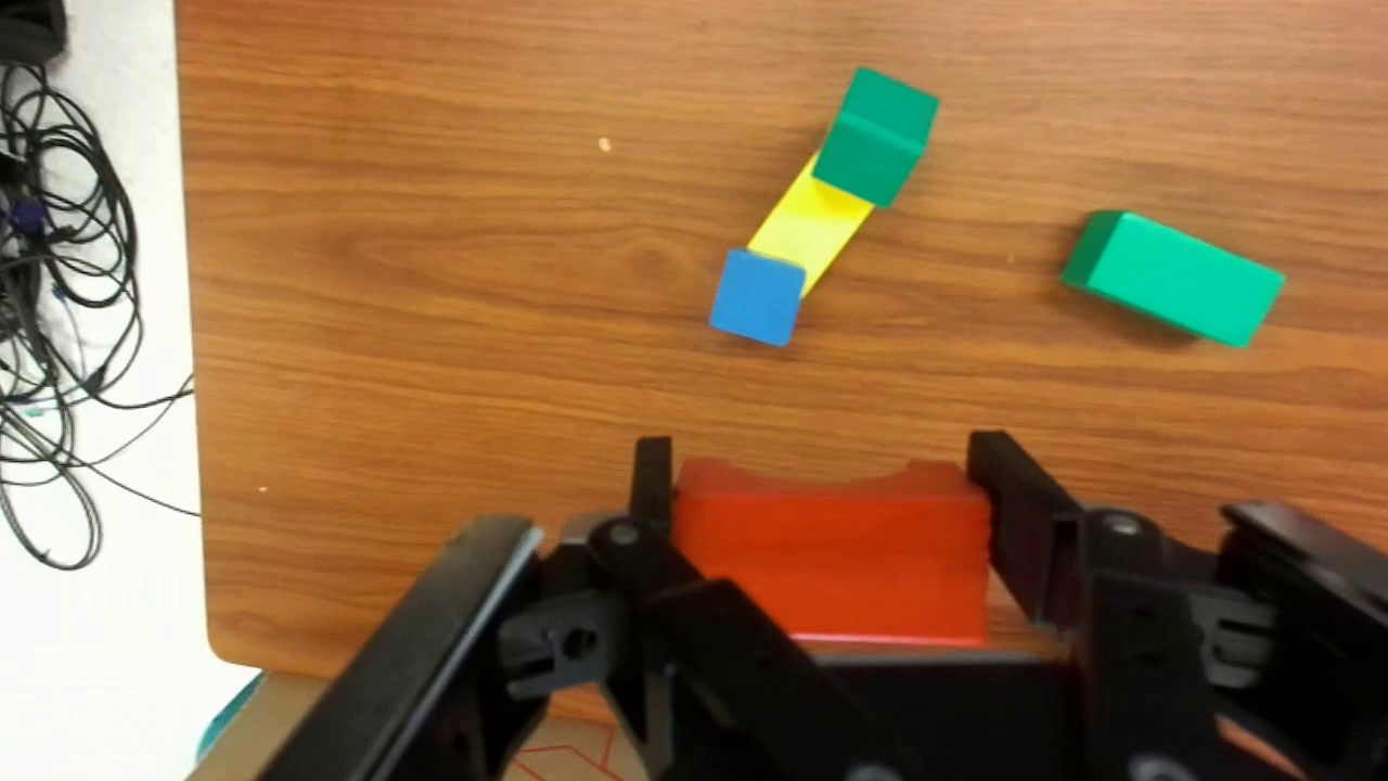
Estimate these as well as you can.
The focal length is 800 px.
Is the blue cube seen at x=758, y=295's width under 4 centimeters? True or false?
true
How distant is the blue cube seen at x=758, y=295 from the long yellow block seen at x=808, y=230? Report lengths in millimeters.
The blue cube seen at x=758, y=295 lies at a distance from the long yellow block seen at x=808, y=230 of about 43 millimeters.
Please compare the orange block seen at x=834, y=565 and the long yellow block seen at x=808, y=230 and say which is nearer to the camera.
From the camera's viewpoint, the closer of the orange block seen at x=834, y=565 and the long yellow block seen at x=808, y=230 is the orange block.
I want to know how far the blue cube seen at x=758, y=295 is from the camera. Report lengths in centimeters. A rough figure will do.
The range from the camera to the blue cube seen at x=758, y=295 is 28 centimeters.
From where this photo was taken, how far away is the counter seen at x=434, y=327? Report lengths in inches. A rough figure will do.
The distance from the camera to the counter seen at x=434, y=327 is 14 inches.
